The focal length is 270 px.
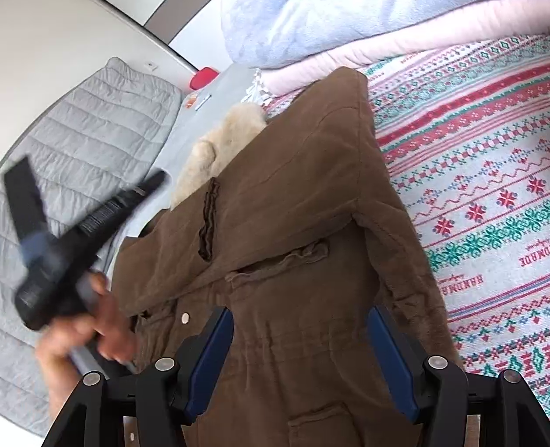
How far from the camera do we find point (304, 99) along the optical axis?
333mm

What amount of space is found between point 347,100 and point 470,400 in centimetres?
29.1

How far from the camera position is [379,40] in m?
0.313

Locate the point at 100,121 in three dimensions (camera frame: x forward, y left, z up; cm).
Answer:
(97.7, 79.2, 45.9)

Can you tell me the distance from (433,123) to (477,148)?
0.201ft

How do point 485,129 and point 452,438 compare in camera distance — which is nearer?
point 452,438

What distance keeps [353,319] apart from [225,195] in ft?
0.823

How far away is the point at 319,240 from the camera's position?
0.789 feet

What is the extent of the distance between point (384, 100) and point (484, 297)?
0.261 meters

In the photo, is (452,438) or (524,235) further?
(524,235)

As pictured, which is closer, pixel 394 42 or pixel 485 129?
pixel 485 129

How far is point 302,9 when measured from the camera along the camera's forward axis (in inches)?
12.73

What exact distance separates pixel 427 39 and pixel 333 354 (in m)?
0.396

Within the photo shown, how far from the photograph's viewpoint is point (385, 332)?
3.46 inches

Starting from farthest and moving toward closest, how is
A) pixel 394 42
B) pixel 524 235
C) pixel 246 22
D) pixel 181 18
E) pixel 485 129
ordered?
pixel 181 18, pixel 246 22, pixel 394 42, pixel 485 129, pixel 524 235

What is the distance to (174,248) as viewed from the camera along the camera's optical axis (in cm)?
42.5

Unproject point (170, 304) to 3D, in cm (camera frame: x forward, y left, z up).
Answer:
(38.3, 16.1, -12.2)

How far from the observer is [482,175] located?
0.577 feet

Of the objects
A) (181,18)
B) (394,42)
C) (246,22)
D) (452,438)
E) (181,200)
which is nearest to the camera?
(452,438)

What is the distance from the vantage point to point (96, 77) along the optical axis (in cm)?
104.1

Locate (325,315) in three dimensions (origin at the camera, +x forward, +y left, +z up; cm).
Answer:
(20.0, -3.8, -7.2)

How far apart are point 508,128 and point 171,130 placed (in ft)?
4.459

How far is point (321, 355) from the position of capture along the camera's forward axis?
18.5cm
